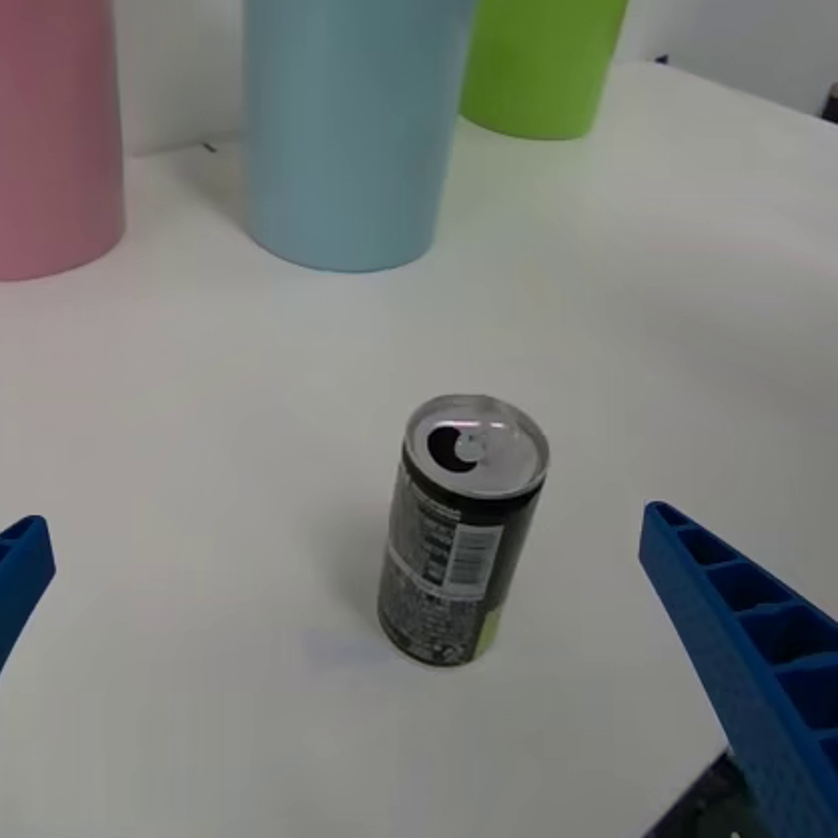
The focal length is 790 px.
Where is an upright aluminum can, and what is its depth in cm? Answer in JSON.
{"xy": [458, 528], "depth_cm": 27.3}
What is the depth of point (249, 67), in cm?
52.6
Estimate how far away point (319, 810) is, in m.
0.272
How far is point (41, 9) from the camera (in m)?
0.452
